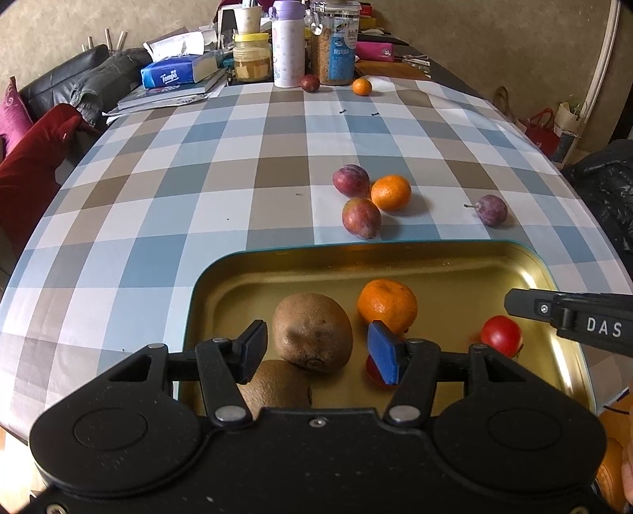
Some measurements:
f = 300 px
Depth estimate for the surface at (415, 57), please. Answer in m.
Depth: 0.783 m.
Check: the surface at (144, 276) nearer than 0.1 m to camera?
No
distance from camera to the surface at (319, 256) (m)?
0.228 m from the camera.
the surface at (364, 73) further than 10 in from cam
Yes
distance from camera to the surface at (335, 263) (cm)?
Depth: 23.5 cm.
